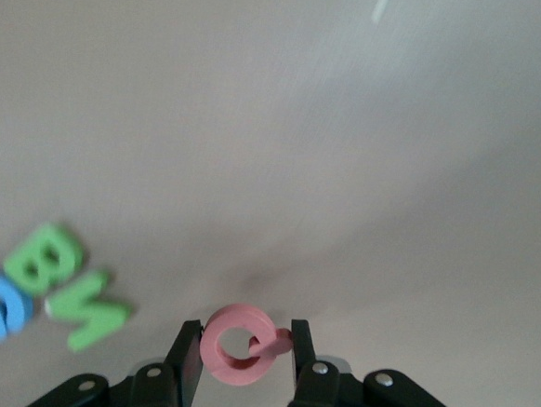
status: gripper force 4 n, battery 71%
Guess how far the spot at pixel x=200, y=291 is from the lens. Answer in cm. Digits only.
18.4
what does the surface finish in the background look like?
plain grey with a soft sheen
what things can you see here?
a pink letter, two green letters, part of a blue piece and black gripper fingers on a grey surface.
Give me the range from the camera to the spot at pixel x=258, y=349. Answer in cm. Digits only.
14.7
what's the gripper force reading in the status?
4 n
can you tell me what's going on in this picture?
a black gripper has a pink letter between its fingers over a grey surface, with green and blue letter shapes off to the left.
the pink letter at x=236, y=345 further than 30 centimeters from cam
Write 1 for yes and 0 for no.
0
